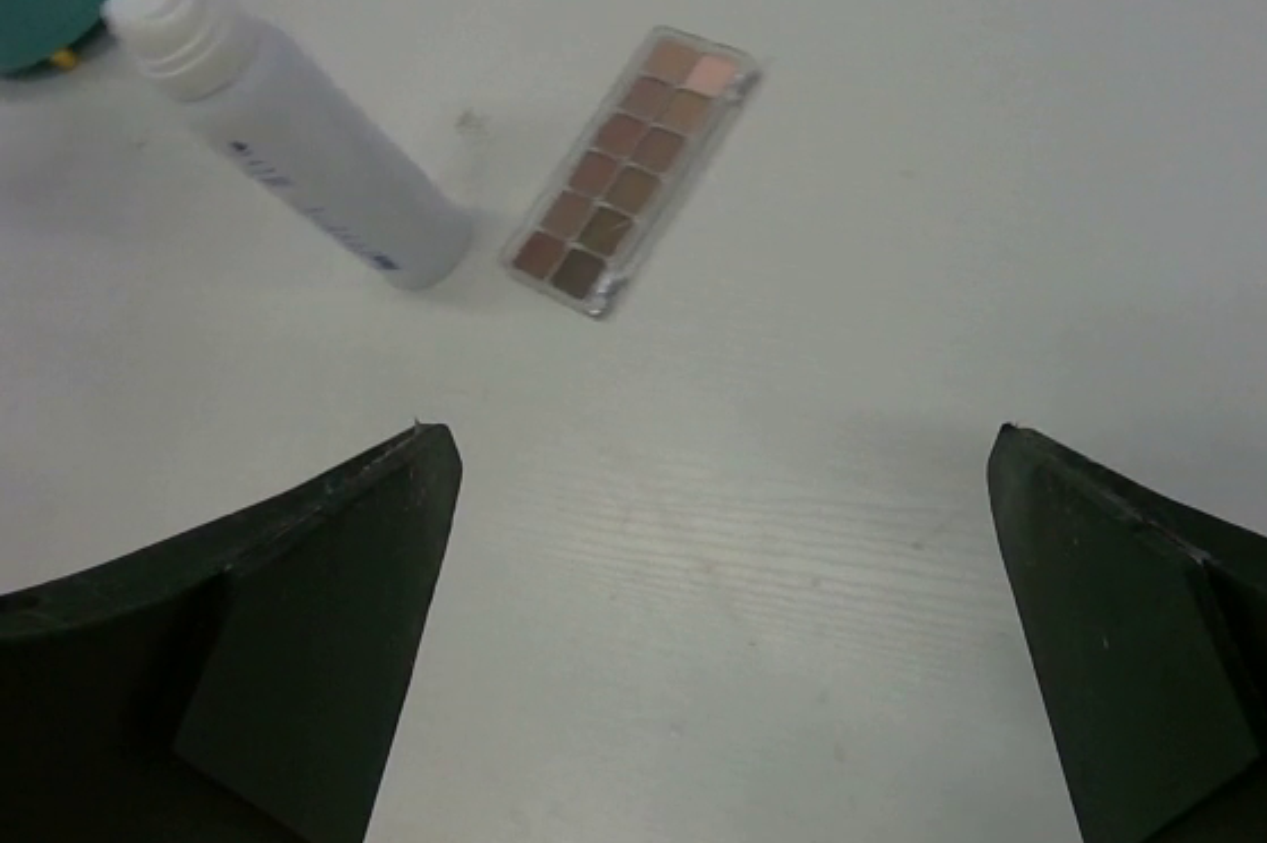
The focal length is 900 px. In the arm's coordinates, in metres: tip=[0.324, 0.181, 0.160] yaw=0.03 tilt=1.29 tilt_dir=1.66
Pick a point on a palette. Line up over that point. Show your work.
Palette: pixel (631, 171)
Spot straight below the gripper: (839, 584)
Gap right in the image ≈ -0.076 m
Gap up in the image ≈ 0.168 m
Image right, in the arm's axes = (cos(yaw), sin(yaw)) = (cos(0.03), sin(0.03)) = (1.000, 0.030)
Image up, in the arm's axes = (-sin(yaw), cos(yaw)) = (-0.030, 1.000)
Move = gap right * image right + gap up * image up = -0.076 * (1.000, 0.030) + 0.168 * (-0.030, 1.000) = (-0.081, 0.166) m
Goal = tip + move = (0.324, 0.181) + (-0.081, 0.166) = (0.243, 0.347) m
Distance to move = sqrt((-0.081)^2 + 0.166^2) = 0.185 m
Lined up before the move (within 0.02 m)? 0.185 >= 0.02, so no
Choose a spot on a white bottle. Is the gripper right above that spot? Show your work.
White bottle: pixel (307, 155)
Spot straight below the gripper: (839, 584)
Gap right in the image ≈ -0.159 m
Gap up in the image ≈ 0.132 m
Image right, in the arm's axes = (cos(yaw), sin(yaw)) = (cos(0.03), sin(0.03)) = (1.000, 0.030)
Image up, in the arm's axes = (-sin(yaw), cos(yaw)) = (-0.030, 1.000)
Move = gap right * image right + gap up * image up = -0.159 * (1.000, 0.030) + 0.132 * (-0.030, 1.000) = (-0.163, 0.127) m
Goal = tip + move = (0.324, 0.181) + (-0.163, 0.127) = (0.161, 0.308) m
Distance to move = sqrt((-0.163)^2 + 0.127^2) = 0.207 m
Lined up (within 0.02 m)? 0.207 >= 0.02, so no
